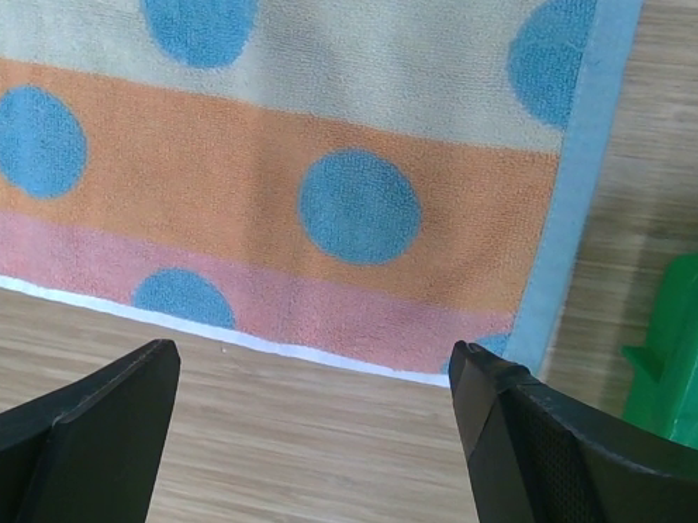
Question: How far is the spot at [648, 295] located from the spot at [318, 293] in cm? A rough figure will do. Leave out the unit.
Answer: 12

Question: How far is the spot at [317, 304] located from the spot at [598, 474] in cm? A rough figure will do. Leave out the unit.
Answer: 16

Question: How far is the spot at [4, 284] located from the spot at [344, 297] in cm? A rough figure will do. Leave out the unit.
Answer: 16

